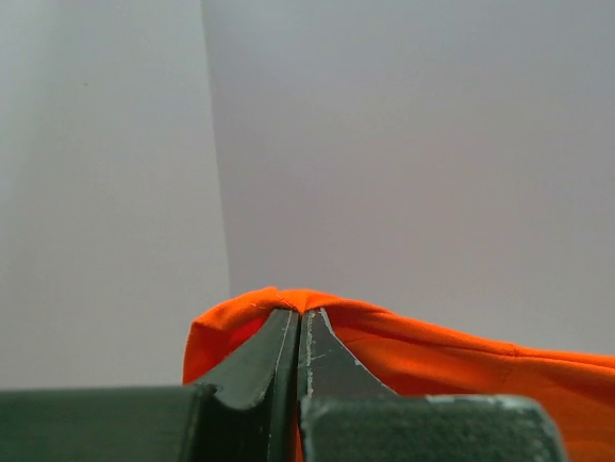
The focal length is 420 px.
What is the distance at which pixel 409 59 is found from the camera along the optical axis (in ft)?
2.07

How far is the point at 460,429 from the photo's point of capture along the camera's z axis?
31 millimetres

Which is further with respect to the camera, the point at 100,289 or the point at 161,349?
the point at 161,349

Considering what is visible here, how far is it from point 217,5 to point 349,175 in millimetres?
345

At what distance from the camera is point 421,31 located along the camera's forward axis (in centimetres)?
61.4

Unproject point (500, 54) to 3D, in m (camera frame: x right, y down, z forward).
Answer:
(0.285, -0.260, 0.598)

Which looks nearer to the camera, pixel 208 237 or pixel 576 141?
pixel 576 141

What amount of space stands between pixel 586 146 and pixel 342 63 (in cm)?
40.0

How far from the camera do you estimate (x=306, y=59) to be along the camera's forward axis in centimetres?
66.6

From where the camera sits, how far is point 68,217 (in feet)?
1.47

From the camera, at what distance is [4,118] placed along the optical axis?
384 millimetres

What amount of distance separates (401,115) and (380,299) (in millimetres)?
339

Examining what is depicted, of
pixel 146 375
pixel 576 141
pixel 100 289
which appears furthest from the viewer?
pixel 576 141

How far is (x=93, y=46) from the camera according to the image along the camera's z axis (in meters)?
0.47

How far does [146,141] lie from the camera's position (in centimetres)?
57.1

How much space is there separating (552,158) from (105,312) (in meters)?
0.67

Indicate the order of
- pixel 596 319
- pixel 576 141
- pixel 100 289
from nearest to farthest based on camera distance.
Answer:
1. pixel 100 289
2. pixel 576 141
3. pixel 596 319

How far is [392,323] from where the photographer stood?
0.15 meters

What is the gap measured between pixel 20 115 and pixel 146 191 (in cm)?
18.7

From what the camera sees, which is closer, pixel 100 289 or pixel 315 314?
pixel 315 314

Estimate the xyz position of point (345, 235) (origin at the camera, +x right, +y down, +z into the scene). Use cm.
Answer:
(6.9, 0.9, 75.4)

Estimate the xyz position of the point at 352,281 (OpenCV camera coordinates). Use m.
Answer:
(0.086, 0.096, 0.783)

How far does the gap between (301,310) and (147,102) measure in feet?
1.75
